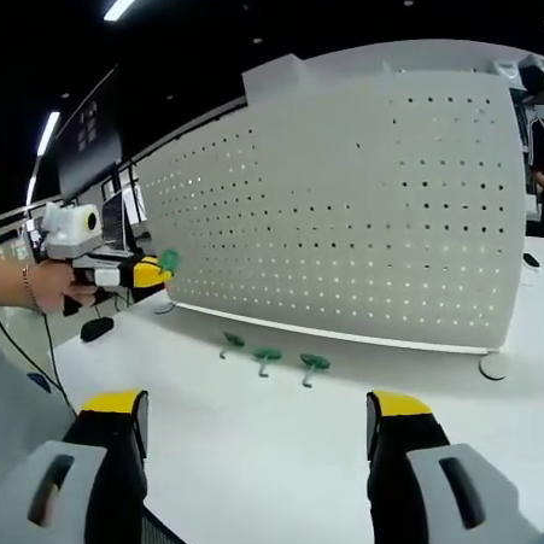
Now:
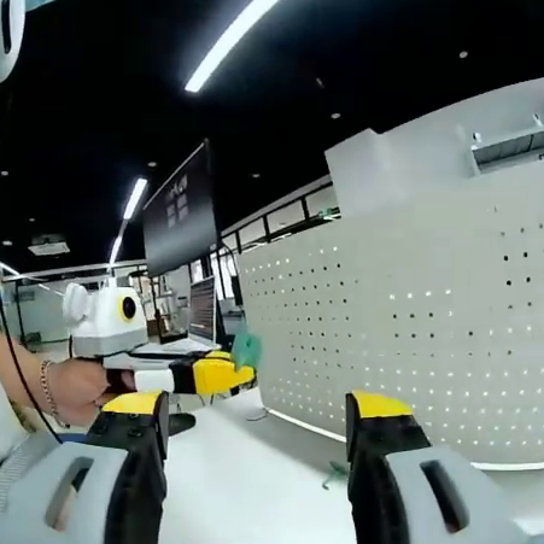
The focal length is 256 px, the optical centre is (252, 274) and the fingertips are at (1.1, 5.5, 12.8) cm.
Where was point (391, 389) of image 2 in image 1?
[297, 278]
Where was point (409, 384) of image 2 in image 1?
[314, 273]
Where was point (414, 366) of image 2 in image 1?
[317, 256]
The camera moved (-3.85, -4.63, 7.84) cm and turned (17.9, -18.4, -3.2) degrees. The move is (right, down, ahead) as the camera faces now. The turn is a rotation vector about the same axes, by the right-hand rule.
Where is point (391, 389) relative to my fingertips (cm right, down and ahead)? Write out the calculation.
In image 1: (297, 278)
Lens distortion: too large to triangulate
Depth by eye ≈ 29.2 cm
Right of the camera ≈ 19.3 cm
Down from the camera ≈ 15.9 cm
Offset = (right, down, depth) - fingertips = (19.3, 15.9, 29.2) - (1.1, 5.5, 12.8) = (18.2, 10.4, 16.4) cm
If I closed now, would that point be between the fingertips? no
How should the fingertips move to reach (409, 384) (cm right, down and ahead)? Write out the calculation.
In image 1: (314, 273)
Lens distortion: too large to triangulate
Depth by eye ≈ 26.9 cm
Right of the camera ≈ 20.7 cm
Down from the camera ≈ 14.4 cm
Offset = (right, down, depth) - fingertips = (20.7, 14.4, 26.9) - (1.1, 5.5, 12.8) = (19.6, 8.9, 14.1) cm
If I closed now, would that point be between the fingertips? no
